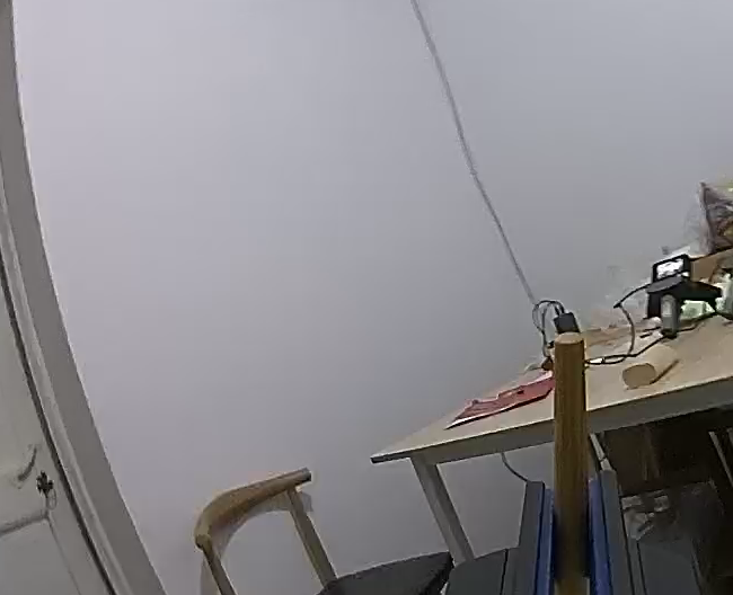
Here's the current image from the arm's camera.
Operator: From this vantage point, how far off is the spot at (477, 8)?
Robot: Around 249.1 cm.
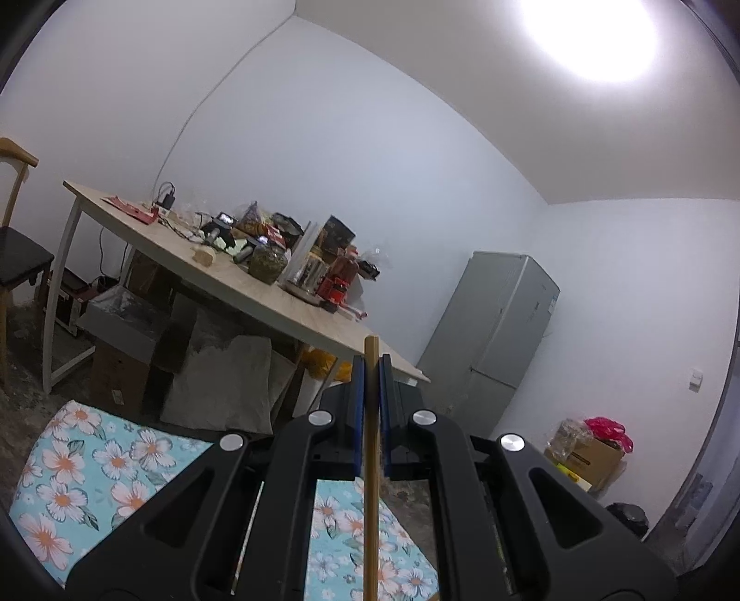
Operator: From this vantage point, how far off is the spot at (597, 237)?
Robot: Around 193.0 cm.
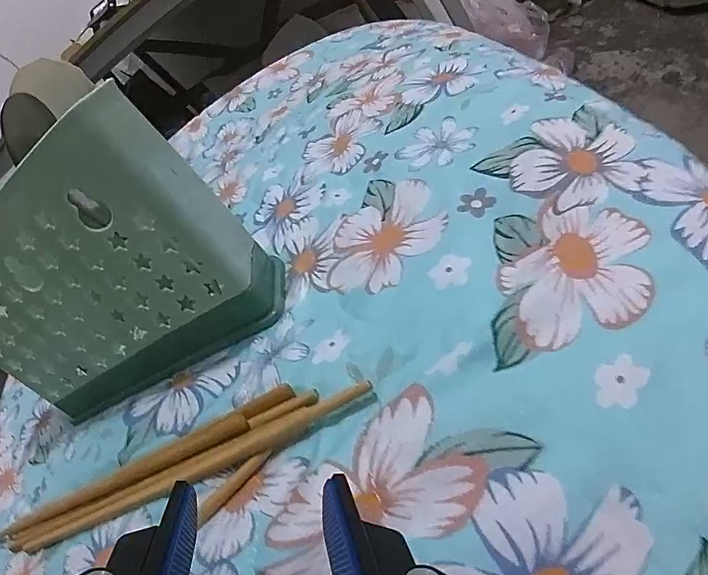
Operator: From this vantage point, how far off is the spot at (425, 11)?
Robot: Around 116.6 cm.
